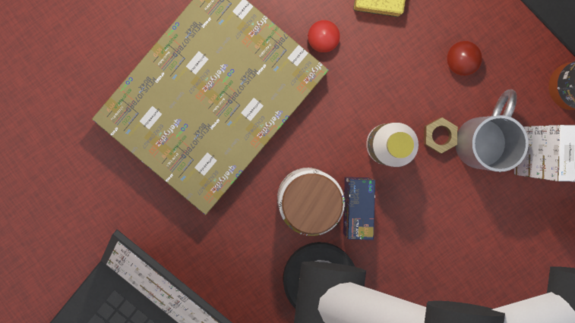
3D dist the bottle @ (392, 144) to the box @ (210, 94)	0.2 meters.
range to the ball @ (323, 36)	1.3 meters.
camera depth of pixel (323, 50)	1.3 meters.
